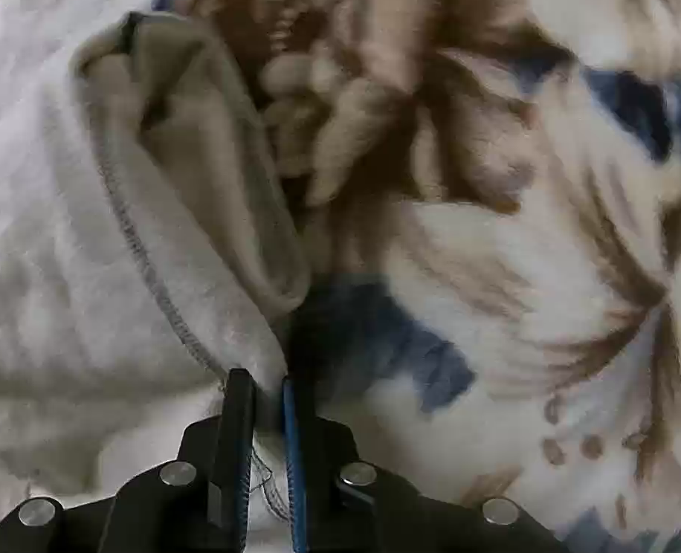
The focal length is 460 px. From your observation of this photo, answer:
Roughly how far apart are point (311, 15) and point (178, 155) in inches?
2.89

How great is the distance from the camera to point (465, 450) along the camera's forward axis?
0.149 m

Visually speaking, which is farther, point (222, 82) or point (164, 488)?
point (222, 82)

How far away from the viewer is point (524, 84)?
5.25 inches

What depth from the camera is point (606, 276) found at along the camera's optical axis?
13.1 centimetres

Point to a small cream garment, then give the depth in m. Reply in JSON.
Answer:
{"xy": [62, 297], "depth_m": 0.134}

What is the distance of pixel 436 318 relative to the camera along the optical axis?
0.149 metres

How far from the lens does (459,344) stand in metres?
0.148

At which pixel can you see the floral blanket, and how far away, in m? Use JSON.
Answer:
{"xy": [605, 134], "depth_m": 0.127}

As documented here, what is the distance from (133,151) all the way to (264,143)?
50 millimetres

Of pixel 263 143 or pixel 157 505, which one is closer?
pixel 157 505

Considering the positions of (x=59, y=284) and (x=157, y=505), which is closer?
(x=157, y=505)

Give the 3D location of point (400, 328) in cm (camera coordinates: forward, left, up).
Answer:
(15.3, -2.0, -1.7)

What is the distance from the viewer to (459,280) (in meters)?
0.146

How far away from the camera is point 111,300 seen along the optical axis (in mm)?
131

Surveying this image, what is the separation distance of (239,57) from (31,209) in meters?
0.097

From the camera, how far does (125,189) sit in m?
0.120

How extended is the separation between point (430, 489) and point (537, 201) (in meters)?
0.106

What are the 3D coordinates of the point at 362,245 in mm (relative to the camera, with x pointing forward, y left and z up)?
(154, -7, 10)
